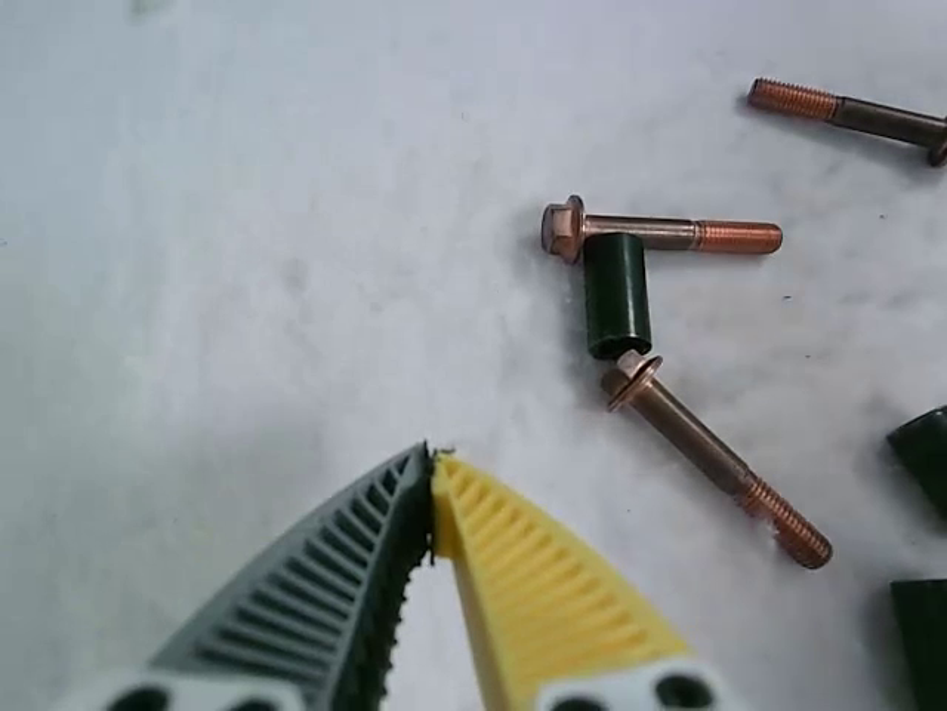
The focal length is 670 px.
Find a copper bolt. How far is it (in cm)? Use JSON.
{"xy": [567, 225], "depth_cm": 19.5}
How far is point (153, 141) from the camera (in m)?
0.22
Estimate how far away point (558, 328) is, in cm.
19.7
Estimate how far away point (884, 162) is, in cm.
22.5
